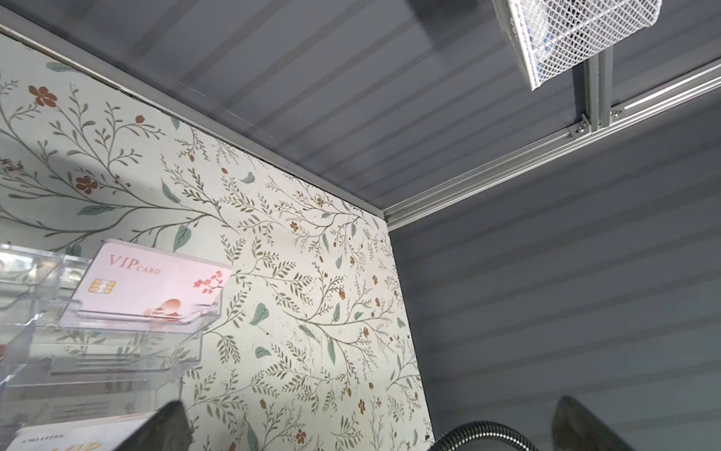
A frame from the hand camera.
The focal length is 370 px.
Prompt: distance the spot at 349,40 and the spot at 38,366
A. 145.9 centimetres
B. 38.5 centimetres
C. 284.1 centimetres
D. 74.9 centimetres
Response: B

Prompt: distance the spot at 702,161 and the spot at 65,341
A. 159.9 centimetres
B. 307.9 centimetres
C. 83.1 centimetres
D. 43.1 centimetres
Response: C

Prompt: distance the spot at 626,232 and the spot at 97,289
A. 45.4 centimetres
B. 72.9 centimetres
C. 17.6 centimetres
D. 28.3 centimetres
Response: B

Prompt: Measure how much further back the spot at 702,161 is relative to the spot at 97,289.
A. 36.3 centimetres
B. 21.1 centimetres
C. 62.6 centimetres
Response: A

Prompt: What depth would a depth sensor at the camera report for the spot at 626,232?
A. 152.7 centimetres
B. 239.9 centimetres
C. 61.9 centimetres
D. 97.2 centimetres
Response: C

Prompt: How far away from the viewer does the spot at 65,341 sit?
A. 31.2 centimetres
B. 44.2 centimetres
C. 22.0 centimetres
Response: C

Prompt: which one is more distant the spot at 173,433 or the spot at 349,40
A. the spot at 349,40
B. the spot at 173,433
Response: A

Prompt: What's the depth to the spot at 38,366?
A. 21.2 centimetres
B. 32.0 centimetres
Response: A

